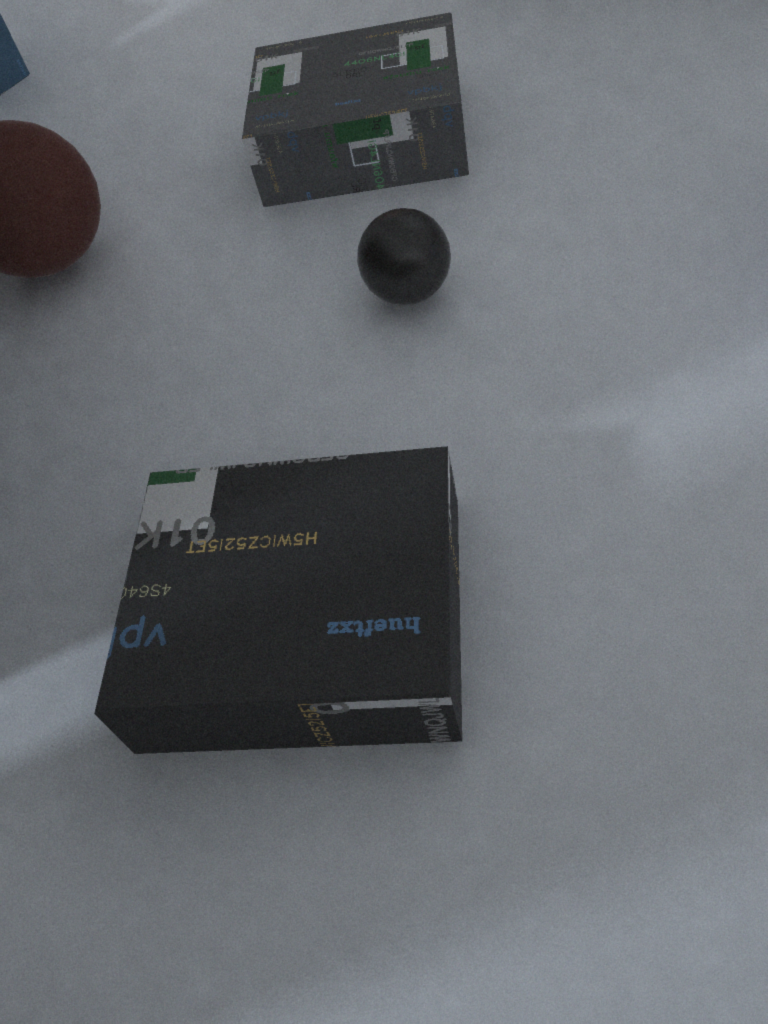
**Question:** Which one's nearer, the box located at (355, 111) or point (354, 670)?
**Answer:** point (354, 670)

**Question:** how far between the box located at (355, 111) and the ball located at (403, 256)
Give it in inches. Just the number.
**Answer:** 3

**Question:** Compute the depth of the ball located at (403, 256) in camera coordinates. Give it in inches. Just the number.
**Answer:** 12

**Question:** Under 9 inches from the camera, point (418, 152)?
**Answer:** Nope.

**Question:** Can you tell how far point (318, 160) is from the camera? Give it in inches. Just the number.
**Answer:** 14

